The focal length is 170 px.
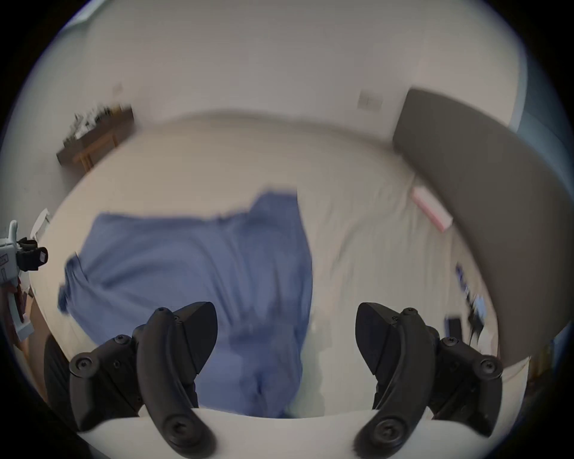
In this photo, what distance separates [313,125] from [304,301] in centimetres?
107.2

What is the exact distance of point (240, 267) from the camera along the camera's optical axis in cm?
31.2

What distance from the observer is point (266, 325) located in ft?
0.801

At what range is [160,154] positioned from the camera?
1.955 ft

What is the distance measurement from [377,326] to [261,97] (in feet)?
4.316

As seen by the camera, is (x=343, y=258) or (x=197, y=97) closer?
(x=343, y=258)

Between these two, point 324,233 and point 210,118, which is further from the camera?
point 210,118

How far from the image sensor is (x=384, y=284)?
1.035ft

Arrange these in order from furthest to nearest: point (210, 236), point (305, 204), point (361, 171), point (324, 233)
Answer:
point (361, 171) > point (305, 204) > point (324, 233) > point (210, 236)

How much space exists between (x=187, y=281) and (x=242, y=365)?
0.179m

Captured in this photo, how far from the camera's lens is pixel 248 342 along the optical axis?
22.3cm

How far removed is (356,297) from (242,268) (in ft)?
0.744

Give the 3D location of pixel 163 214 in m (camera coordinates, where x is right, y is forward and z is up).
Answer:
(-0.330, 0.375, 0.040)

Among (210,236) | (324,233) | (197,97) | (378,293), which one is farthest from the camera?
(197,97)

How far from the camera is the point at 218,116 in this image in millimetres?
990

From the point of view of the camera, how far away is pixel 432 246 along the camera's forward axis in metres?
0.400

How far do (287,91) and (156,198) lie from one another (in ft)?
3.439

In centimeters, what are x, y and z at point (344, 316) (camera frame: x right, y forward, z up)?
(10.4, 27.0, -15.7)

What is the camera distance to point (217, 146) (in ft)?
2.113

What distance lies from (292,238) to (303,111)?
1.067 meters

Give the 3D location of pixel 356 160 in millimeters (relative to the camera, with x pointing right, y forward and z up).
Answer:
(312, 683, 310)

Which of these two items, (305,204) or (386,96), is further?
(386,96)

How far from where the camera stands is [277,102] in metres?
0.963
